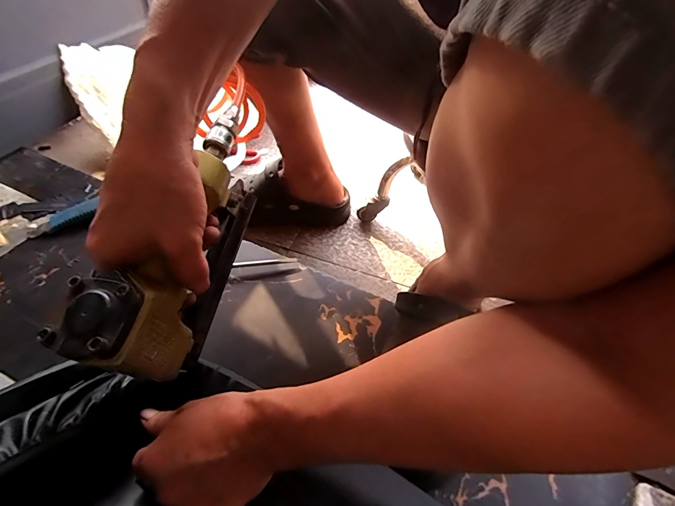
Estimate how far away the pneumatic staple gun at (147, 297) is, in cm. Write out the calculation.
Opposite edges: (235, 125), (38, 339)
Physical span ≈ 23.3 cm
Span in pixels = sqrt((235 - 38)^2 + (339 - 125)^2) = 291 px
Focal length ≈ 360 px
Distance = focal length * physical span / span in pixels = 360 * 23.3 / 291 = 28.8 cm
